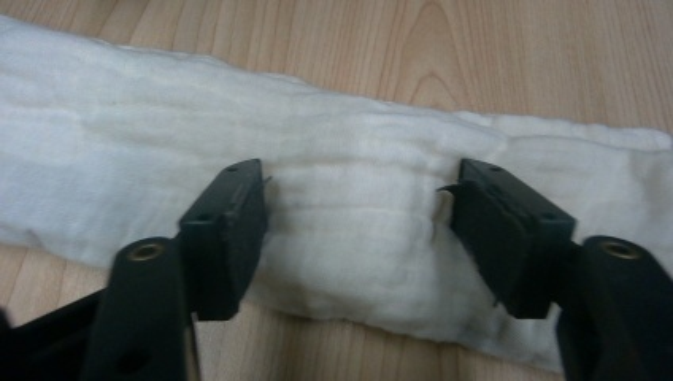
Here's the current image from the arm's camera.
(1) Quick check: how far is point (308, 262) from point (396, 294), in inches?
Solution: About 0.9 inches apart.
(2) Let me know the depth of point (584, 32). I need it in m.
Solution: Looks like 0.135 meters.
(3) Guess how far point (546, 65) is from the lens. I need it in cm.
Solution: 12.9 centimeters from the camera.
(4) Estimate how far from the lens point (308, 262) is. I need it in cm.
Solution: 8.8 centimeters, roughly.
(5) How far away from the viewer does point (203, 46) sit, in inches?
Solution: 5.1 inches.
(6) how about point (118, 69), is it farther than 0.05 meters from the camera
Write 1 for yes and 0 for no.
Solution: 1
